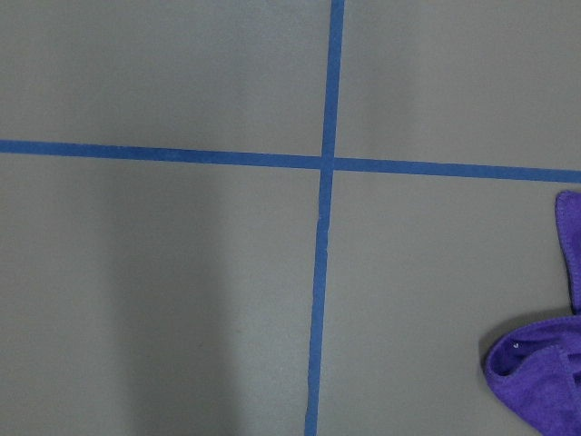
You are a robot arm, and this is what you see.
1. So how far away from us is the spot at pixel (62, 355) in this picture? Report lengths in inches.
13 inches
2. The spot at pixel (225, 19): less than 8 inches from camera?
nope
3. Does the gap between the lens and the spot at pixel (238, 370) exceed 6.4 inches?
yep
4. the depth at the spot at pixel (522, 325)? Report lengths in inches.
14 inches
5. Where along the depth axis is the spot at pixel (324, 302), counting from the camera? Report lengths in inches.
13 inches
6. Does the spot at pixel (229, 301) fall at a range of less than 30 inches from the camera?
yep
